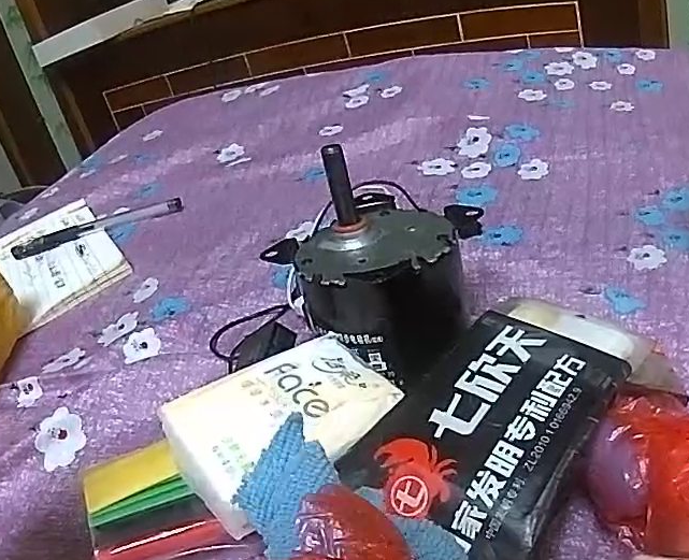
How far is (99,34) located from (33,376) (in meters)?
1.127

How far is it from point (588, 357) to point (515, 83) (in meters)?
0.392

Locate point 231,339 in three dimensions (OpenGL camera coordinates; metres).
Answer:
(-0.050, -0.025, -0.291)

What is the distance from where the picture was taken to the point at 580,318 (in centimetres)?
19.2

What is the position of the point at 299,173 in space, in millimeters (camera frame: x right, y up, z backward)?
(-30, 73, -443)

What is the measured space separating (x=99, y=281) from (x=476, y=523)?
0.301 meters

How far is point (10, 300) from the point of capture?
34.7 cm

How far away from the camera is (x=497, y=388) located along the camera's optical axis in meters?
0.167

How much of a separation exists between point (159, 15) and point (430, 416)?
1290 mm

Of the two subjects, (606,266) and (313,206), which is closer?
(606,266)

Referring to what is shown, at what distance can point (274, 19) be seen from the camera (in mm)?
1138

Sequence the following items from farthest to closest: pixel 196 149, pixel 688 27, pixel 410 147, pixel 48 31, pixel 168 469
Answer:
1. pixel 48 31
2. pixel 688 27
3. pixel 196 149
4. pixel 410 147
5. pixel 168 469

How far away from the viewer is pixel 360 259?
215 mm

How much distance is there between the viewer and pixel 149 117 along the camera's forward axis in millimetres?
723

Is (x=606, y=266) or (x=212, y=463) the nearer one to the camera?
(x=212, y=463)

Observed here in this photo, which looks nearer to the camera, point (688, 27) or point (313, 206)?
point (313, 206)

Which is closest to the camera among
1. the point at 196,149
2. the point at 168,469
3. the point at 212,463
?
the point at 212,463

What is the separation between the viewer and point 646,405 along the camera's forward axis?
0.164m

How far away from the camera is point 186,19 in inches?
46.95

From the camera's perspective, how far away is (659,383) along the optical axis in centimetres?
18.0

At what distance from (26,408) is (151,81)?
113.4cm

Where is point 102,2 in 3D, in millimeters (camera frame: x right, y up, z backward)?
(-559, 692, -1409)

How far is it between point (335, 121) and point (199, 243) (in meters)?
0.181
